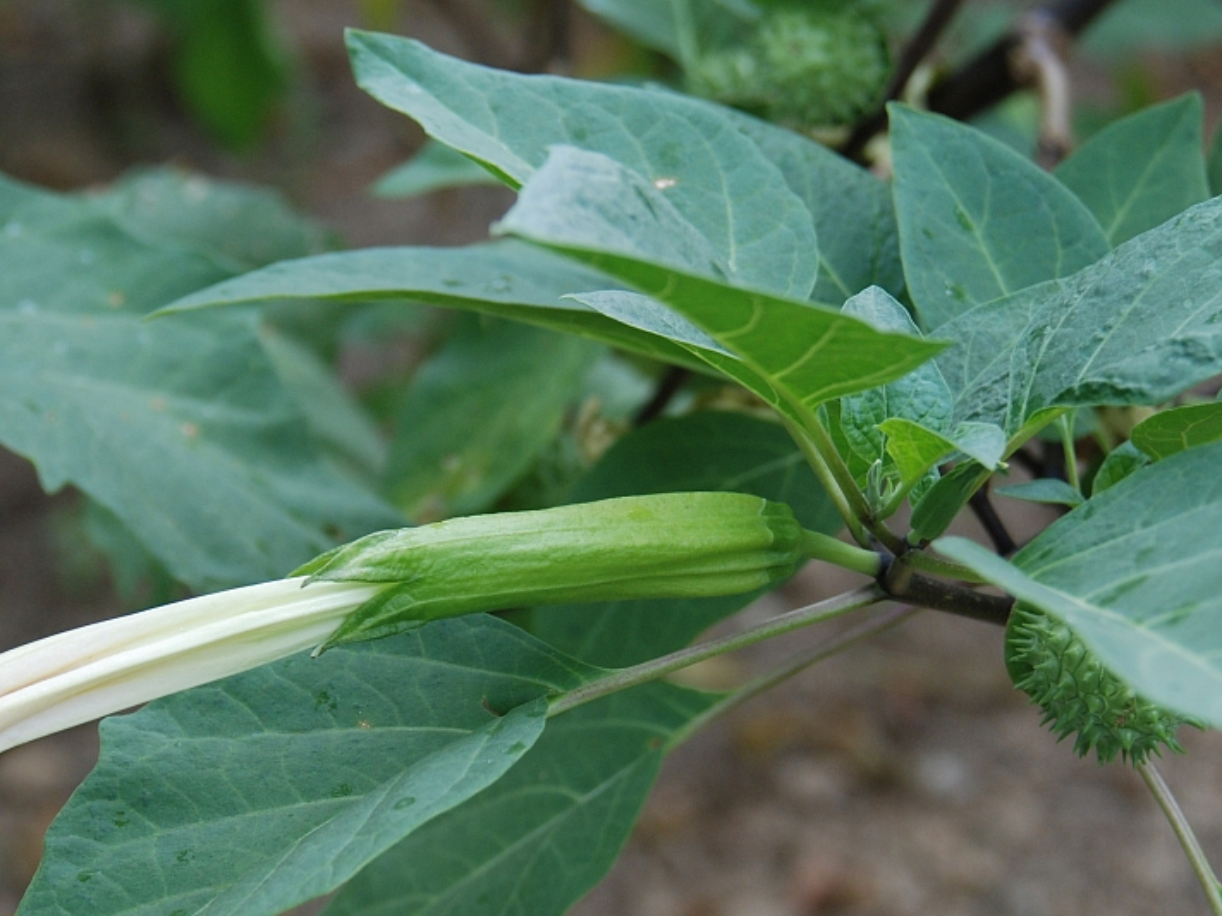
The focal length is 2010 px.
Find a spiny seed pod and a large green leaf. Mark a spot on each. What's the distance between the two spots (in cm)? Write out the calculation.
Spiny seed pod: at (800, 67), depth ≈ 35.7 cm
Large green leaf: at (69, 349), depth ≈ 33.4 cm
Offset in the image plane ≈ 13.4 cm
Depth offset = 35.7 − 33.4 = 2.3 cm
Distance = √(offset in the image plane² + depth offset²) = √(13.4² + 2.3²) = 13.6 cm
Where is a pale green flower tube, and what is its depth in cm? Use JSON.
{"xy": [205, 648], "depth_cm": 23.7}
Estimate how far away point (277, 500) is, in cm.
33.2
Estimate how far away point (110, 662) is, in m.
0.235
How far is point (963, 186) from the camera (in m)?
0.281
